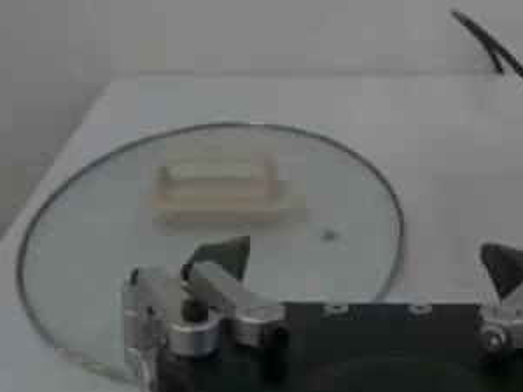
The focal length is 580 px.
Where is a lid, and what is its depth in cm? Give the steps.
Position in the image: (114, 224)
Endpoints: (19, 296), (384, 178)
Apparent span = √((384 − 19)² + (296 − 178)²) = 384 px
Real span ≈ 28.6 cm
Depth = focal length × real span / apparent span = 580 × 28.6 / 384 = 43.2 cm
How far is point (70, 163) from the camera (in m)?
0.51
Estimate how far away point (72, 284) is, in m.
0.39
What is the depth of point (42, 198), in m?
0.47
